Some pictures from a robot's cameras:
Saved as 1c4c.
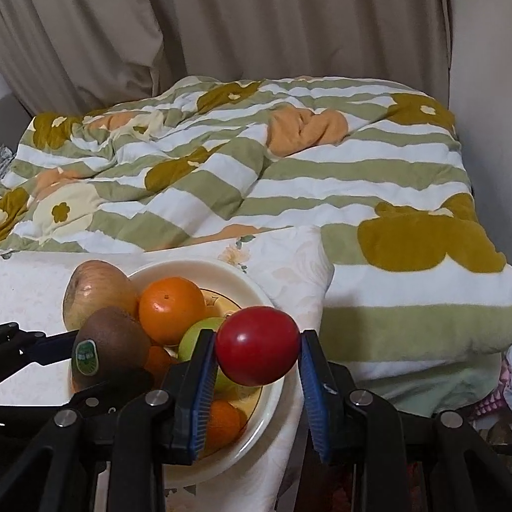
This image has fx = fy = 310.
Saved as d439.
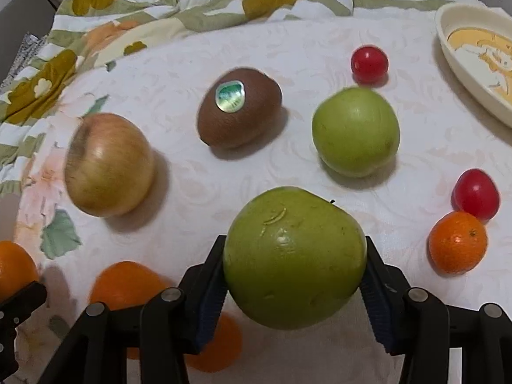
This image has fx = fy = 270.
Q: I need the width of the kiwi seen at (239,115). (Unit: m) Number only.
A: 0.061
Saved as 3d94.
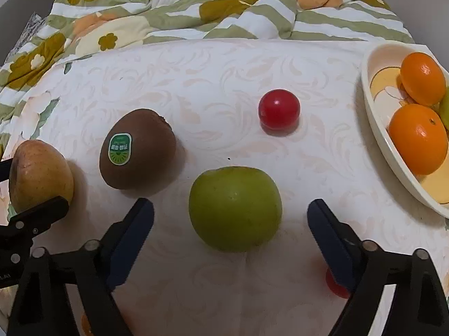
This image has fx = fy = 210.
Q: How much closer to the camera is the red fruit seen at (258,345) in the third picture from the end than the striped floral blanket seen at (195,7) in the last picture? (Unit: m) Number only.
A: 0.432
